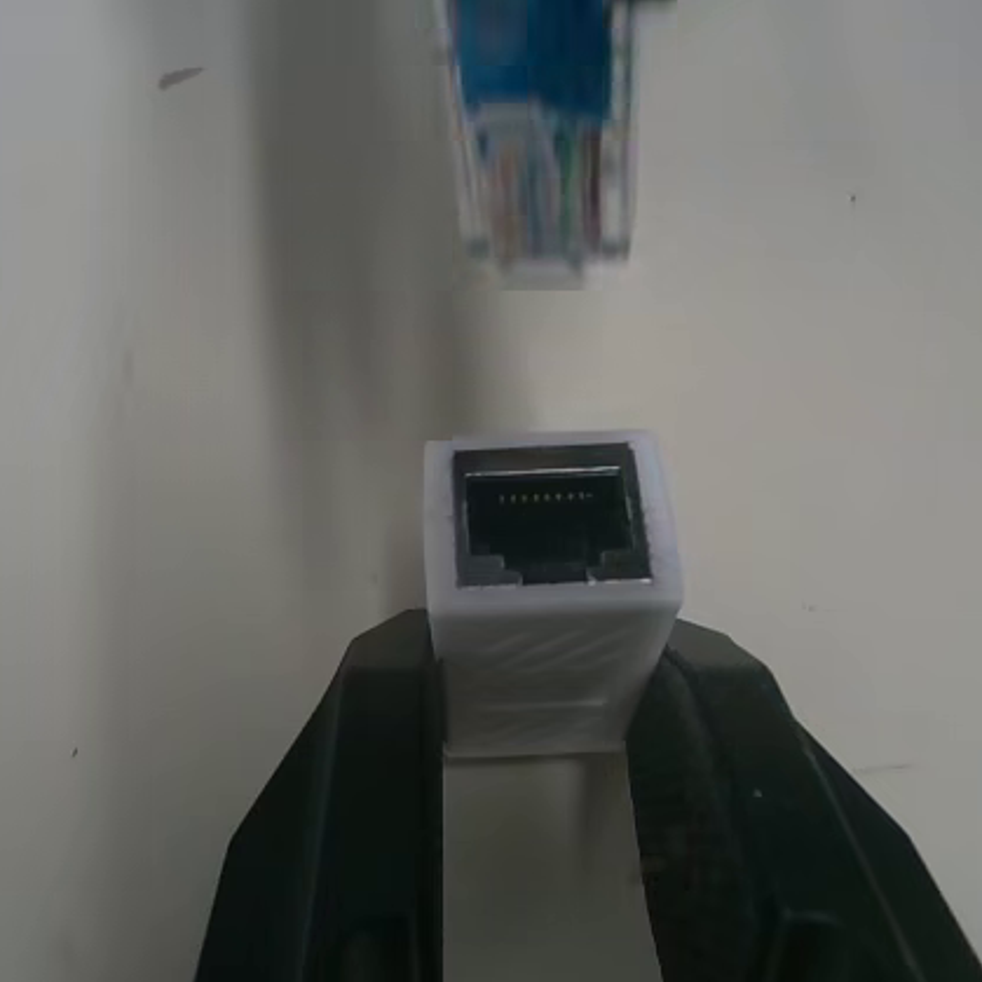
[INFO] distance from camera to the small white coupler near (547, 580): 7.8 centimeters.
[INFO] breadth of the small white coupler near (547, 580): 2.1 centimeters.
